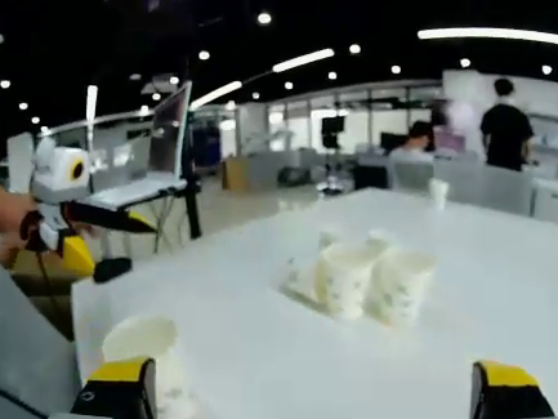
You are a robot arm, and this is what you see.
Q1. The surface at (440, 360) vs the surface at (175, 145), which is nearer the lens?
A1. the surface at (440, 360)

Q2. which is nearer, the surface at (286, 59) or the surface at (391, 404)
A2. the surface at (391, 404)

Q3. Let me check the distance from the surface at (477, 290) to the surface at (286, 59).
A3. 5160 mm

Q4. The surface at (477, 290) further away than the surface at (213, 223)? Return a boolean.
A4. false

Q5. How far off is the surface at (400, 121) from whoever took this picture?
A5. 4970 mm

